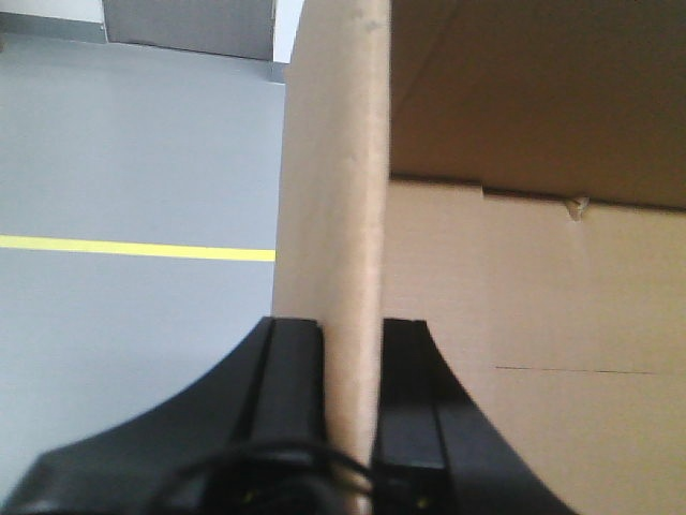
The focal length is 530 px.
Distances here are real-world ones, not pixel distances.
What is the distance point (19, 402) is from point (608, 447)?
115.0cm

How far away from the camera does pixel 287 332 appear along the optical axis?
0.331 feet

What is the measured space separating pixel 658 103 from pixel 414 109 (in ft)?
0.40

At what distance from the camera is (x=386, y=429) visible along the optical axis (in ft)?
0.25

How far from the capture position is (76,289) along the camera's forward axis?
1.20m

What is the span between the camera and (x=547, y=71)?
0.814 feet

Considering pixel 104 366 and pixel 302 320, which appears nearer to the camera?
pixel 302 320

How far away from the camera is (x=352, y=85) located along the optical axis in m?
0.11

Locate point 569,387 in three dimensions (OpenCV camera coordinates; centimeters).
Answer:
(15.2, 9.8, 33.6)

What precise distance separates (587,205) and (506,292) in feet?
0.33

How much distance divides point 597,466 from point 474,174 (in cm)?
19.5

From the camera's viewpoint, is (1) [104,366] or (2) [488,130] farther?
(1) [104,366]

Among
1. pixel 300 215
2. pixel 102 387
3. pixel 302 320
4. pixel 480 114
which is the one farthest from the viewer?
pixel 102 387

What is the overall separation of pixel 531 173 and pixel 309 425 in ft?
1.02

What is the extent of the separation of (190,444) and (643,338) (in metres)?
0.38

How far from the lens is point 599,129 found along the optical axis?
0.986 feet

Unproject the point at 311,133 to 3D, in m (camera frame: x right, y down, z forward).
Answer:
(-0.005, -0.029, 0.155)

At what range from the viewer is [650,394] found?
345 millimetres

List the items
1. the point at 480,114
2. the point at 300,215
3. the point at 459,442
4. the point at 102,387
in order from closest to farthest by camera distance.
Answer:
the point at 459,442, the point at 300,215, the point at 480,114, the point at 102,387

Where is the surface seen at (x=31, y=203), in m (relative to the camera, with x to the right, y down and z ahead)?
(-0.764, -0.077, 1.372)

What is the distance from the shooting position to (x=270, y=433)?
0.07 meters

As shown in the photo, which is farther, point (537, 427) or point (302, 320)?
point (537, 427)

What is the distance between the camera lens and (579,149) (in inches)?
12.59
